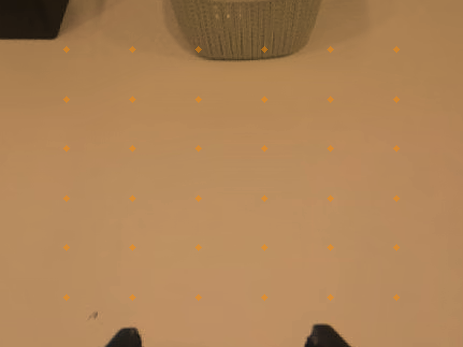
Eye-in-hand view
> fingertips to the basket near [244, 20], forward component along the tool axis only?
16.3 in.
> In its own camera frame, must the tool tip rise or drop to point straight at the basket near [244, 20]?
Up.
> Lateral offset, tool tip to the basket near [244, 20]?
1.2 in right.
